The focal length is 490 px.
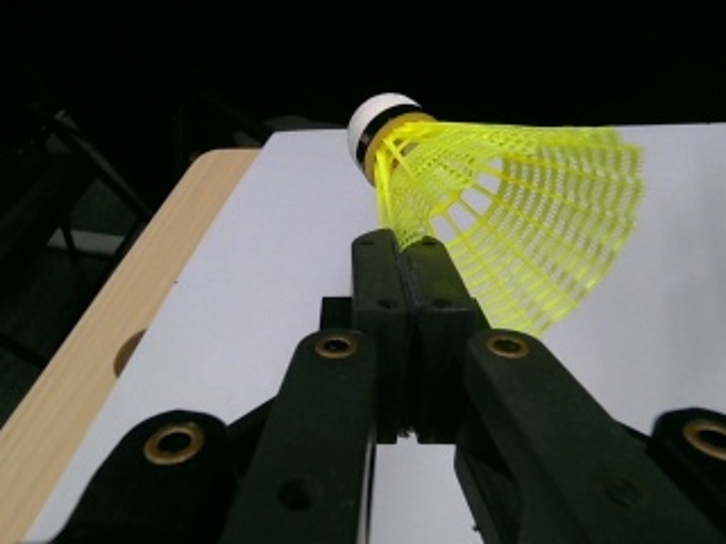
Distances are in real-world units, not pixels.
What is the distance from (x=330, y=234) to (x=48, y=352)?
1.22 m

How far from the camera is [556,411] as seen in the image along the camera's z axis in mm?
61

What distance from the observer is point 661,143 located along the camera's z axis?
37.5 centimetres

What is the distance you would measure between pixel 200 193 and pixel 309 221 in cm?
16.1

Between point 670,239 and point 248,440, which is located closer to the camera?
point 248,440

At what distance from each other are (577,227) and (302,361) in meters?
0.10

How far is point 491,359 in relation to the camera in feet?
0.23

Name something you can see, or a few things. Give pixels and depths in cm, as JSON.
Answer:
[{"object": "shuttlecock", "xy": [509, 221], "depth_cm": 15.8}]

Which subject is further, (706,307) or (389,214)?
(706,307)

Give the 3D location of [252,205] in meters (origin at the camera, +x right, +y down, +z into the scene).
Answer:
(-0.098, -0.060, 0.439)

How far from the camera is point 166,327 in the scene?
1.210ft

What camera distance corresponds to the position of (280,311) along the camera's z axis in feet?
1.16

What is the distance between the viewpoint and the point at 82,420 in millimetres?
362

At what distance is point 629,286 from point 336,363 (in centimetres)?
28.8

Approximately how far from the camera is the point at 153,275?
445 millimetres

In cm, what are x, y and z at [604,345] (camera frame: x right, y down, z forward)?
(14.0, 4.3, 28.5)

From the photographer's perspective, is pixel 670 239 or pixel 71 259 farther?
pixel 71 259

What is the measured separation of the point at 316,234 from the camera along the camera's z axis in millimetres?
396
